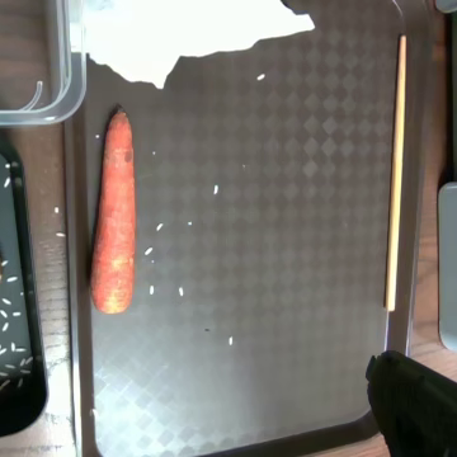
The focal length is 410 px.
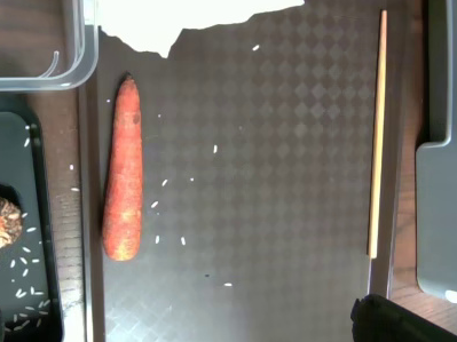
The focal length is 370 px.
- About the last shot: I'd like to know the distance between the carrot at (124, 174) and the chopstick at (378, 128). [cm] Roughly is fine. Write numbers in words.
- Twenty-six centimetres.
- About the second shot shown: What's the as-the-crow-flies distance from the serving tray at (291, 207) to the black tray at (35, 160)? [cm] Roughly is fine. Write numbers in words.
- Twenty-three centimetres.
